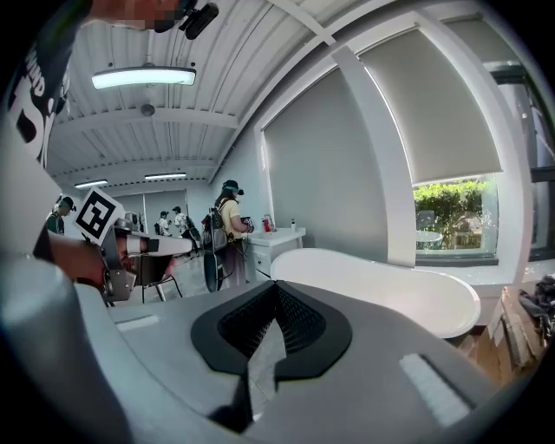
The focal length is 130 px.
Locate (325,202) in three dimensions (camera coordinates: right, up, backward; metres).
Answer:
(0.500, 0.178, -1.331)

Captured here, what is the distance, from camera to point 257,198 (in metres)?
2.12

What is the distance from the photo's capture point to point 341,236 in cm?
123.5

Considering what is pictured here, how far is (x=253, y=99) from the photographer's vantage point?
1.54 meters

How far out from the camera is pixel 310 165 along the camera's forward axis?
1.42 meters

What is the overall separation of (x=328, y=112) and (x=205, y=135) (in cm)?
244.0

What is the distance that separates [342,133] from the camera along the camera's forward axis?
1062mm

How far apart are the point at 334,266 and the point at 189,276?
2710 mm

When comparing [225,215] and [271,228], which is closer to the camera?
[225,215]

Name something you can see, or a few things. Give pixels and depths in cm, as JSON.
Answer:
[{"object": "bathtub", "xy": [391, 282], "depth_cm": 70.5}]

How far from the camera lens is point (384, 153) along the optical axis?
711mm

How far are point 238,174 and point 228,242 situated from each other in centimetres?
187.1

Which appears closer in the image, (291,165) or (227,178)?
(291,165)

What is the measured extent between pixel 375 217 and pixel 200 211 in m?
4.84

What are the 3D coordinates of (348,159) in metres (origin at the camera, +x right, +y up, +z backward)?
(0.649, 0.559, -1.072)

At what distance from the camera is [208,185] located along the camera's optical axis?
439.0 cm

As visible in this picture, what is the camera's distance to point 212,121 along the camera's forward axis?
1.71m

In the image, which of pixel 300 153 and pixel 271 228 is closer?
pixel 300 153
